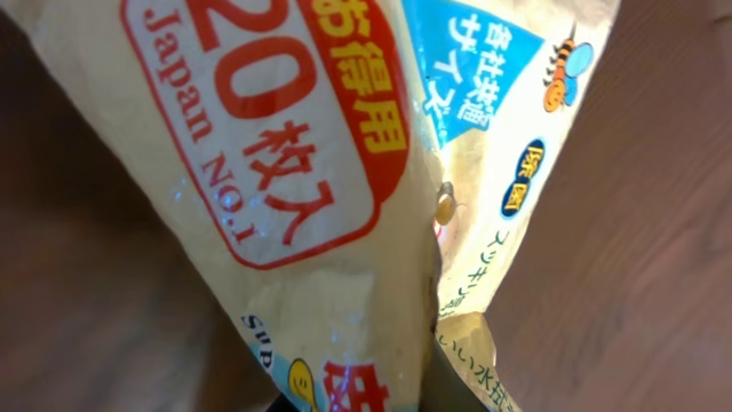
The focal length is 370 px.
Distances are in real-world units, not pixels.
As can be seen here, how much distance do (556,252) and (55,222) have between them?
0.751ft

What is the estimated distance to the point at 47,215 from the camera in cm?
11.1

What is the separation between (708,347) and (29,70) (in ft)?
1.52

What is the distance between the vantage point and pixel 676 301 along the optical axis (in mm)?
277

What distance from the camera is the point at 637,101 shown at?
8.91 inches

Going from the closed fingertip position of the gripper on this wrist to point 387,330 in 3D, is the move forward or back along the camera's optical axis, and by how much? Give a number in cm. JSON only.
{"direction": "back", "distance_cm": 3.2}

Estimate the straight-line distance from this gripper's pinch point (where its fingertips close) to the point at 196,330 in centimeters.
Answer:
7.2

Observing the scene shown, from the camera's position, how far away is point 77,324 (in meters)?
0.12

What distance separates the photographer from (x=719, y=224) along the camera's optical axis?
29.0cm

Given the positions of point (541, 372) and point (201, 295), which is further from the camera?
point (541, 372)

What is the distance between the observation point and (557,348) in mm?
224

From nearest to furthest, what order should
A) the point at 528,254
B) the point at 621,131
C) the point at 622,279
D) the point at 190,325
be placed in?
the point at 190,325 < the point at 528,254 < the point at 621,131 < the point at 622,279

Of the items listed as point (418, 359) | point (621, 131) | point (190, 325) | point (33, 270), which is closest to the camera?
point (418, 359)

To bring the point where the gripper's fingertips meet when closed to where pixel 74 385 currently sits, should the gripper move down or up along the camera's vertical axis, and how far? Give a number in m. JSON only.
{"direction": "down", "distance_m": 0.024}

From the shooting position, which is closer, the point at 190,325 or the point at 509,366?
the point at 190,325

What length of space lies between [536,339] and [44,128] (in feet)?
0.80

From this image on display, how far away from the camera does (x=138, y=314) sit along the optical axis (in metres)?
0.12

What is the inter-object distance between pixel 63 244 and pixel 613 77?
0.894 feet

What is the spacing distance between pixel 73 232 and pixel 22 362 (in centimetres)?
4.2

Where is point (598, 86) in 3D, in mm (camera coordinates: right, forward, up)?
(134, 209, 67)

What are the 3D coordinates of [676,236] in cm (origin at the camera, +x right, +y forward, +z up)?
(22.6, 26.5, -2.3)

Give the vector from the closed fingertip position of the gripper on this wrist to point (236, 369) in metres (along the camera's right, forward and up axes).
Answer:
(-0.048, 0.047, -0.028)

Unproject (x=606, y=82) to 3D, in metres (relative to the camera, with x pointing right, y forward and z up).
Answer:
(0.141, 0.212, 0.070)

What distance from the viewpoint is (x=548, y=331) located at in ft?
0.72

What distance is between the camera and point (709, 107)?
261 millimetres

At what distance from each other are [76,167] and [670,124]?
12.73 inches

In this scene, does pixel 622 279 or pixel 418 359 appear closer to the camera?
pixel 418 359
